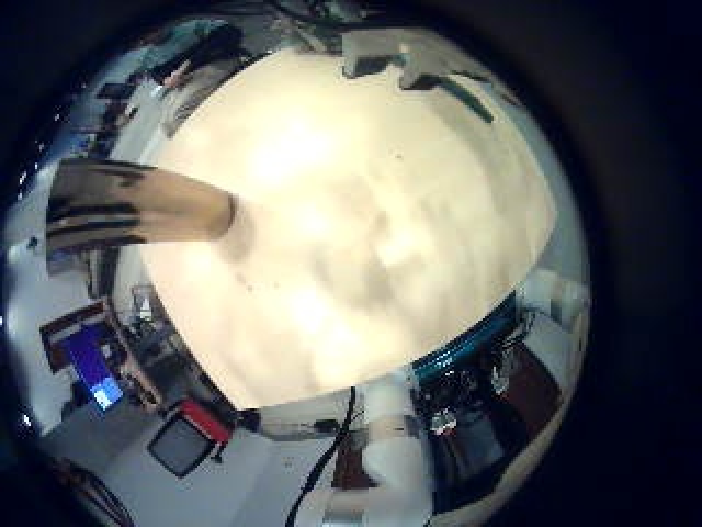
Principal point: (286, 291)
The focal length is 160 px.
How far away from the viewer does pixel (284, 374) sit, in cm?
About 32.8 centimeters from the camera.
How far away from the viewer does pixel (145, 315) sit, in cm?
About 127.9 centimeters from the camera.
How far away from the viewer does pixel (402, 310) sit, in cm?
About 22.8 centimeters from the camera.
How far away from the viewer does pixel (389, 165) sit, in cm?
About 18.0 centimeters from the camera.
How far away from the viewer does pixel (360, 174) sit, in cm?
About 19.8 centimeters from the camera.
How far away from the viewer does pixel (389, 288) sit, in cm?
About 22.8 centimeters from the camera.
